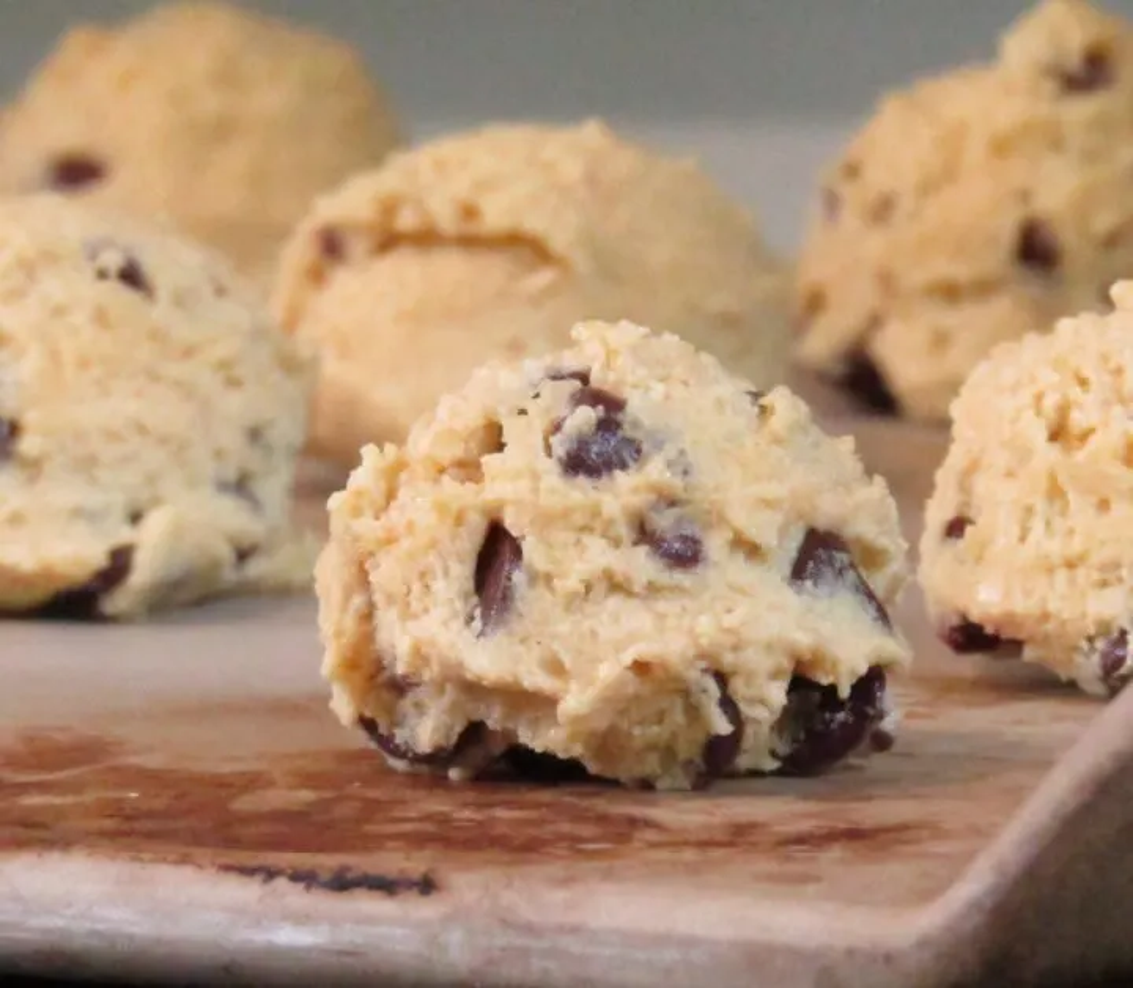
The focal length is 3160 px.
Q: Set the gripper width for the cookie dough ball seen at (614, 578): how wide is it (mm)? No need to be exact.
A: 45 millimetres.
Q: Determine the distance from the cookie dough ball seen at (614, 578) to the dark chocolate chunk seen at (411, 754). Use mm. No need to be exact.
A: 21 millimetres.
